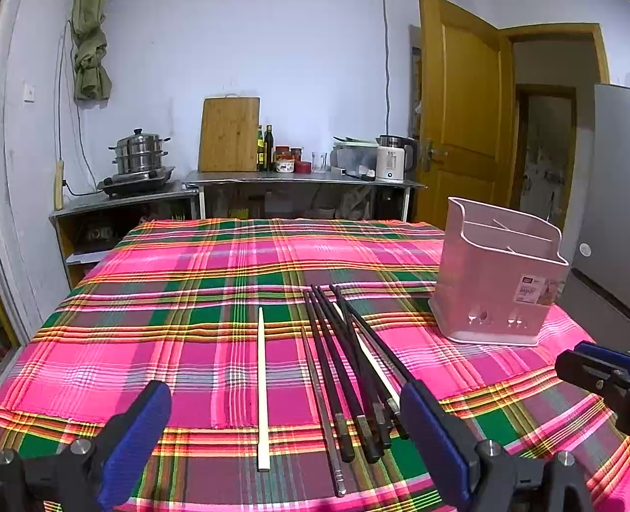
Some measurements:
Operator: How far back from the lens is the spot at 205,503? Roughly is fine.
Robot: 0.12 metres
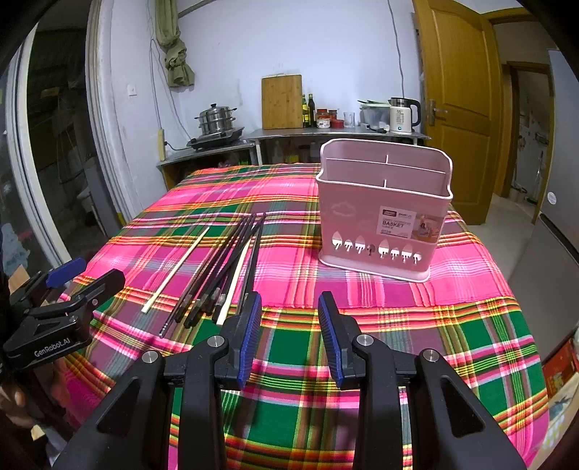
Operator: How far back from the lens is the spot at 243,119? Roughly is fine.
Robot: 1.56 metres
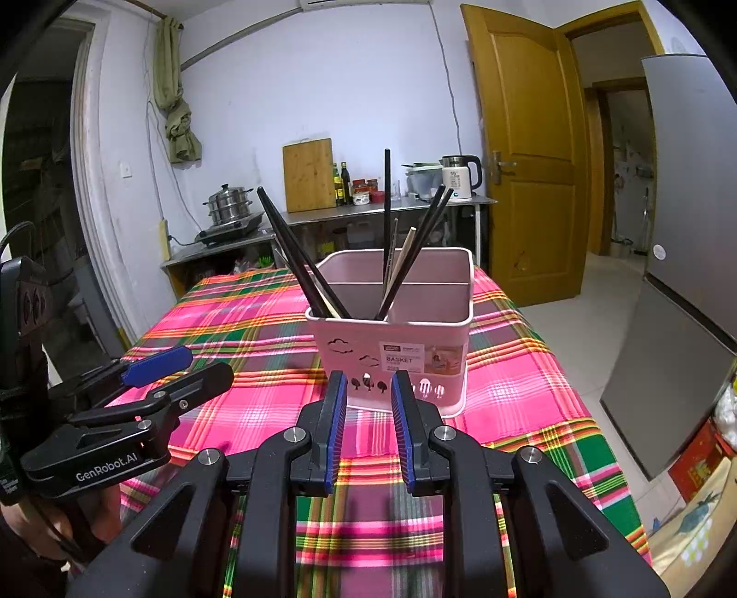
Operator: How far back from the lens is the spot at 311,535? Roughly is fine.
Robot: 0.16 metres
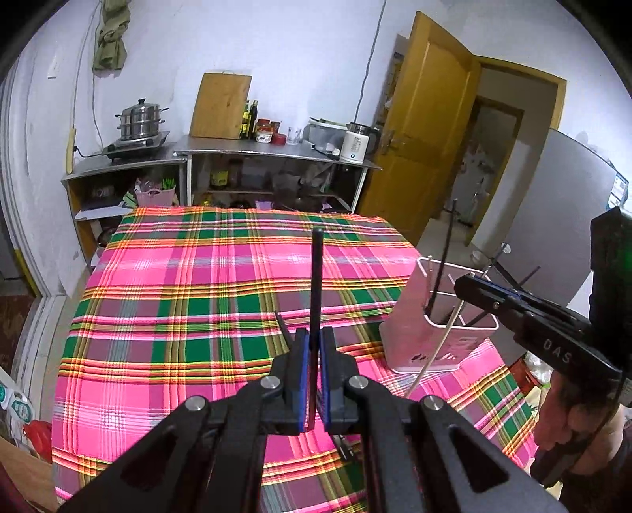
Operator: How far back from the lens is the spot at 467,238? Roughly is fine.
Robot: 2.78 metres
